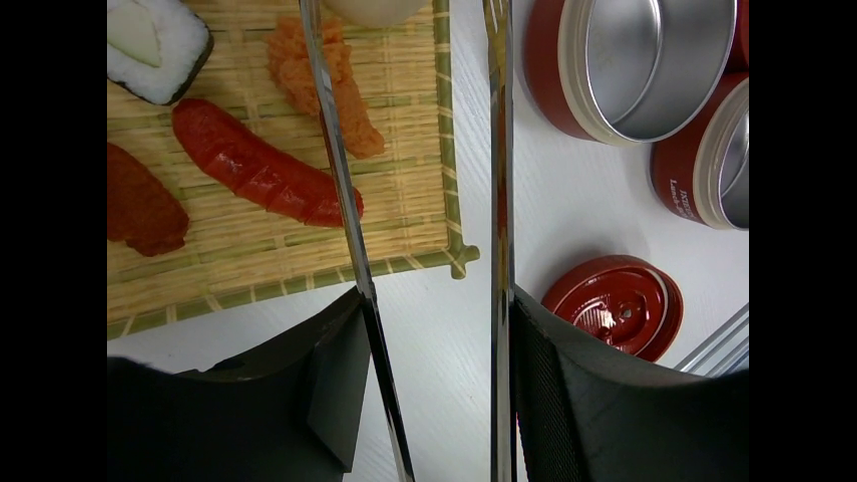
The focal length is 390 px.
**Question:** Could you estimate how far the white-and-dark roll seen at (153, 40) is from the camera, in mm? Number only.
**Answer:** 151

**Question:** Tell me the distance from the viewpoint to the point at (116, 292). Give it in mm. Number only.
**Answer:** 185

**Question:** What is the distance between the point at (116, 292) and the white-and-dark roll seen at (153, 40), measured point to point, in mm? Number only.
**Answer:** 116

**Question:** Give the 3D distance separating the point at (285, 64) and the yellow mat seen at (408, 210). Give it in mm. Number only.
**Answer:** 102

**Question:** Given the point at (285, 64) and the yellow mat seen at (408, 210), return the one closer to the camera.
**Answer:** point at (285, 64)

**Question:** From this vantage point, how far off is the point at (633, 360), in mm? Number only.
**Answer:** 77

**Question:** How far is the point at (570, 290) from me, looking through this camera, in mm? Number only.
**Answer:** 292

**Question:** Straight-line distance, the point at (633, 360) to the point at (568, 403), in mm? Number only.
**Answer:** 17

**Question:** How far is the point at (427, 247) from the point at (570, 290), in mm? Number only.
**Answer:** 124

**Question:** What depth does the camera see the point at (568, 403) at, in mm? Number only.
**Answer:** 70

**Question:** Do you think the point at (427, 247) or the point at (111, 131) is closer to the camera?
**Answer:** point at (111, 131)

